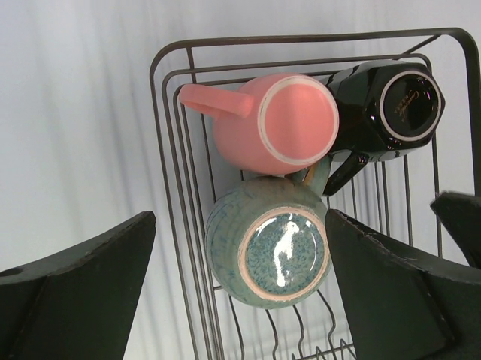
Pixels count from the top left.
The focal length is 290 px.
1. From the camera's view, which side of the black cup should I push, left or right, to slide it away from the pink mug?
Left.
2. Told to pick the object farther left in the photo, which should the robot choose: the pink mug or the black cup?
The pink mug.
